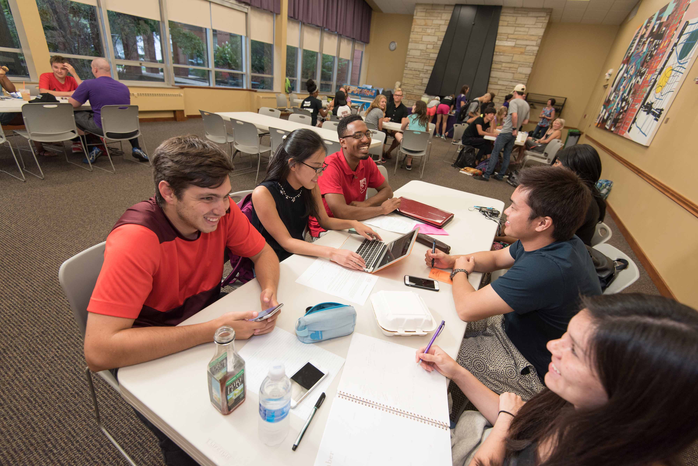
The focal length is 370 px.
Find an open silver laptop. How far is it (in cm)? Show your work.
Pixel: (380, 250)
Opposite edges: (340, 248), (414, 245)
Size in pixels = sqrt((414 - 340)**2 + (248 - 245)**2) = 74 px
Actual size ~ 30.4 cm
Depth = focal length * actual size / size in pixels = 370 * 30.4 / 74 = 152.0 cm
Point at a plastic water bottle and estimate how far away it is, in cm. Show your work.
Pixel: (274, 406)
Opposite edges: (271, 444), (278, 365)
Size in pixels = sqrt((278 - 271)**2 + (444 - 365)**2) = 79 px
Actual size ~ 16.5 cm
Depth = focal length * actual size / size in pixels = 370 * 16.5 / 79 = 77.3 cm
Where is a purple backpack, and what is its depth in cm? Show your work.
Pixel: (237, 260)
Opposite edges: (233, 282), (248, 194)
Size in pixels = sqrt((248 - 233)**2 + (282 - 194)**2) = 89 px
Actual size ~ 39.0 cm
Depth = focal length * actual size / size in pixels = 370 * 39.0 / 89 = 162.1 cm
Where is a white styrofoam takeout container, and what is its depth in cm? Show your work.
Pixel: (402, 314)
Opposite edges: (371, 301), (435, 326)
Size in pixels = sqrt((435 - 371)**2 + (326 - 301)**2) = 69 px
Actual size ~ 21.2 cm
Depth = focal length * actual size / size in pixels = 370 * 21.2 / 69 = 113.7 cm
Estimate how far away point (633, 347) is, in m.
0.648
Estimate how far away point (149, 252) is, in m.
0.993
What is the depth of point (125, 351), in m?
0.896
